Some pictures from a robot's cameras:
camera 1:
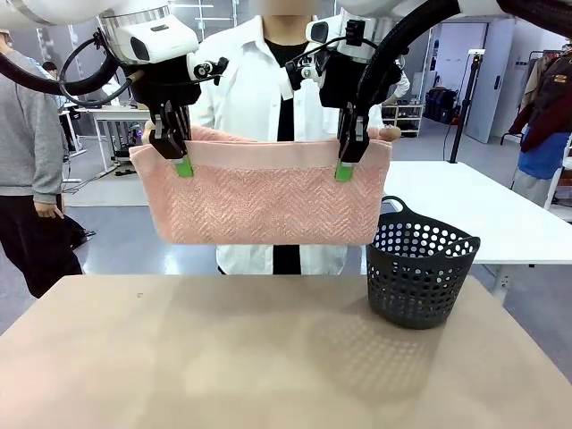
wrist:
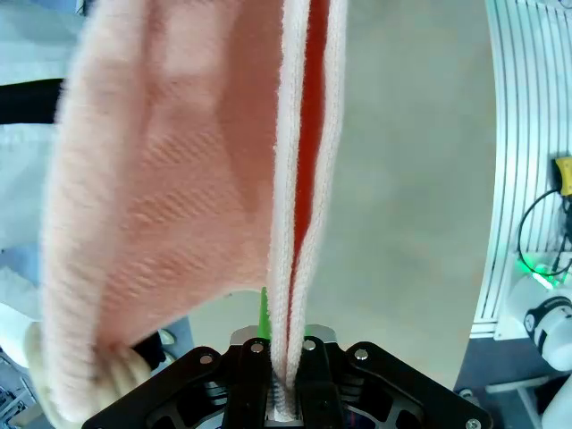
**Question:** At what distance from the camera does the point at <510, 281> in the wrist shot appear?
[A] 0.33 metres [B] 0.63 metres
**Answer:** [B] 0.63 metres

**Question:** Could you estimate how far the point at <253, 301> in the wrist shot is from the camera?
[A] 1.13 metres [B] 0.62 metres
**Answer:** [B] 0.62 metres

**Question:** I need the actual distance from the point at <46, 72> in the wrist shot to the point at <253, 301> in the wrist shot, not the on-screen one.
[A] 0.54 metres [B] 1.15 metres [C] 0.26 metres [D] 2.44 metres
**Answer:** [A] 0.54 metres

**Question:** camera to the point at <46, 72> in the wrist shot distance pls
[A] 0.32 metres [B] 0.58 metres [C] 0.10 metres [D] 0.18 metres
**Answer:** [A] 0.32 metres

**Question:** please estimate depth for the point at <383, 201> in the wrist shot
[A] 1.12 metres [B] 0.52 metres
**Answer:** [B] 0.52 metres

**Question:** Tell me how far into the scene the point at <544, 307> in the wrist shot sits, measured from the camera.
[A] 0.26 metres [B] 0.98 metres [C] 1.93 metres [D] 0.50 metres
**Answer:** [D] 0.50 metres

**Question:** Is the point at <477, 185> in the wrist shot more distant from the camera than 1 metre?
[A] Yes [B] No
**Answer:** [B] No

